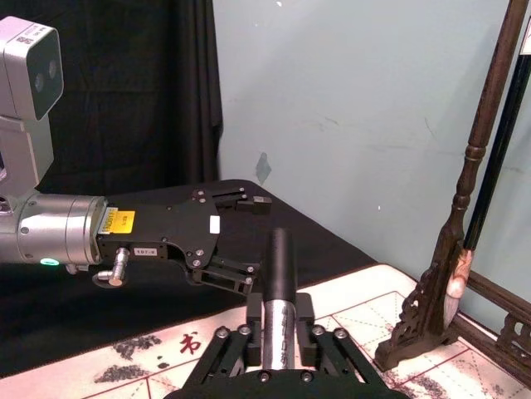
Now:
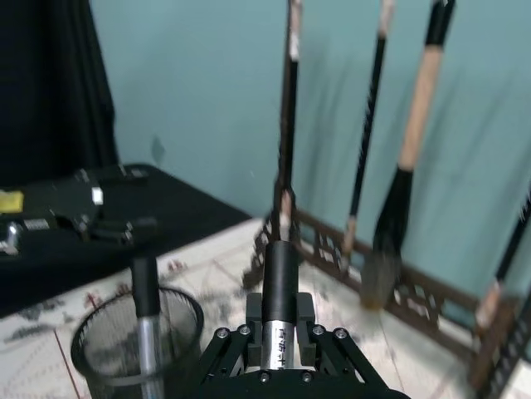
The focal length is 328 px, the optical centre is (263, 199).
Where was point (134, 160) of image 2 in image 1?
[236, 176]
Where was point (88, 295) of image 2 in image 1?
[186, 338]
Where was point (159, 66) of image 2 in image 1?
[278, 81]
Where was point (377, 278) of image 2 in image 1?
out of view
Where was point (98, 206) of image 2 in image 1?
[215, 240]
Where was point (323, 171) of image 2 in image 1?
[497, 220]
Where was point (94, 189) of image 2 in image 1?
[212, 218]
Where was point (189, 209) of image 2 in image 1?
[298, 240]
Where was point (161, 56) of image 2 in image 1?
[282, 69]
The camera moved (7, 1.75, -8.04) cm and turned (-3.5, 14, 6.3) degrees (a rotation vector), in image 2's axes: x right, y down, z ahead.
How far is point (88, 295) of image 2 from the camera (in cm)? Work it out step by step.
Match in image 1: (186, 338)
Lens distortion: small
Corrected for the turn = (186, 338) rotated by (3.5, -14, -6.3) degrees = (114, 338)
Disparity in y = 338 − 295 = 43 px
Pixels from centre = 338 − 199 = 139 px
Depth = (focal length × move down − pixels from centre × move ahead) ÷ disparity = (328 × 1.75 − 139 × (-8.04)) ÷ 43 = (574 − (-1117.56)) ÷ 43 = 1691.56 ÷ 43 = 39.3 cm
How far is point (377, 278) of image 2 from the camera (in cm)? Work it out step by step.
Match in image 1: out of view, so can't triangulate
Depth by eye ≈ 28.3 cm
